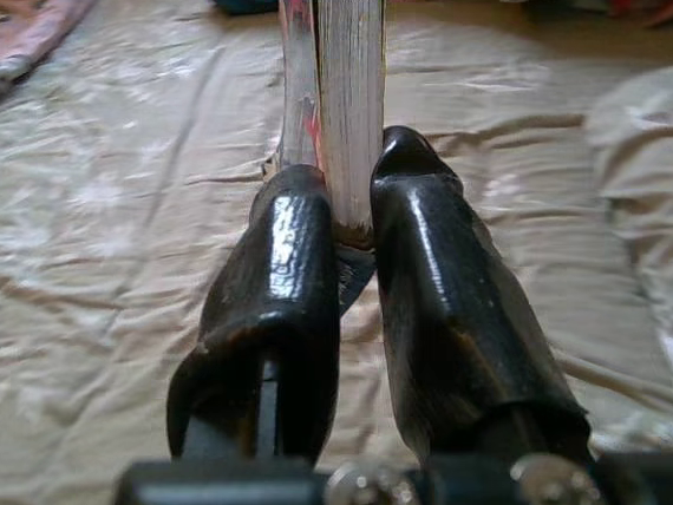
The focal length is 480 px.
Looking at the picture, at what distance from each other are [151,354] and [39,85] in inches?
26.26

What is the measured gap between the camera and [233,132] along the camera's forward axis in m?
0.717

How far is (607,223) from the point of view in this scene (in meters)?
0.527

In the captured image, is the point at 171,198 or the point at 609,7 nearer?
the point at 171,198

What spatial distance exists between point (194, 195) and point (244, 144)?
118mm

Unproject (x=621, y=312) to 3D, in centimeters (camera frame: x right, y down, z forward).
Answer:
(27.4, 5.8, 45.5)

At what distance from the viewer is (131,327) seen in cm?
50.1

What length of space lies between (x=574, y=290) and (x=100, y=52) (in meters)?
0.937

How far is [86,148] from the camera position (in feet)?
2.387

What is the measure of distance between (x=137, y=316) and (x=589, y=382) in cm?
44.8

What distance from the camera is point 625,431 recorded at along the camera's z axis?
37.8 cm

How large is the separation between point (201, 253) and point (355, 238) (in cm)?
50.3

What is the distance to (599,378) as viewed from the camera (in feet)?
1.356

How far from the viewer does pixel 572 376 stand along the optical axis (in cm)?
41.9

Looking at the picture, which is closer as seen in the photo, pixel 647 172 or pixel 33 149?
pixel 647 172

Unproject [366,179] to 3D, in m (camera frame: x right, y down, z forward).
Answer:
(0.005, -0.013, 0.084)

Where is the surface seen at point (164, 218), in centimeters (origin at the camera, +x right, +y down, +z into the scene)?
(-22.2, -4.3, 60.8)

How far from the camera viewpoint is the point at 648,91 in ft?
1.701

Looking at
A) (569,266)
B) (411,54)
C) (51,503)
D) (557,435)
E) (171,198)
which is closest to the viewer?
(557,435)

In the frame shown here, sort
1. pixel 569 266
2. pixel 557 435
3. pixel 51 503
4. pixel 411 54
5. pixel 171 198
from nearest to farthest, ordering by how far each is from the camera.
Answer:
pixel 557 435, pixel 51 503, pixel 569 266, pixel 171 198, pixel 411 54

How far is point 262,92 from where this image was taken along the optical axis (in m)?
0.779

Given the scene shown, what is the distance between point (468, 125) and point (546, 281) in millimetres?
278

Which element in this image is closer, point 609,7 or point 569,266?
point 569,266
